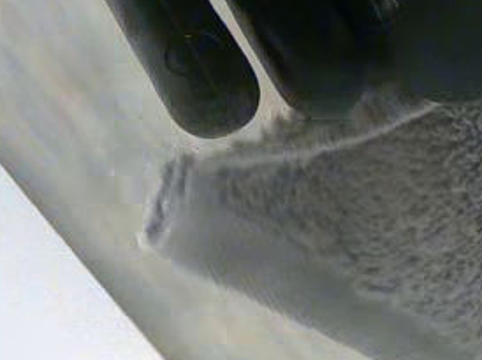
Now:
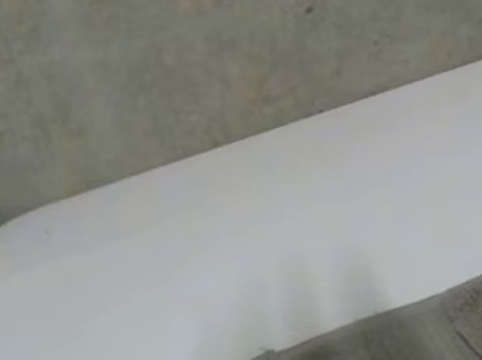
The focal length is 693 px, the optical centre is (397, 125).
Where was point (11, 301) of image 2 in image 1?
out of view
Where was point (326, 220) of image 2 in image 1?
out of view
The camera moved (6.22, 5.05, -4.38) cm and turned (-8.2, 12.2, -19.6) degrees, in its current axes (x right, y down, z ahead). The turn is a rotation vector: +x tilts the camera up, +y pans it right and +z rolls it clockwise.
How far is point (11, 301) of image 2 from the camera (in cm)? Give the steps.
Match in image 1: out of view, so can't triangulate
Depth ≈ 48.9 cm
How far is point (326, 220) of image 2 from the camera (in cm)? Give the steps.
Match in image 1: out of view, so can't triangulate
Depth ≈ 48.9 cm
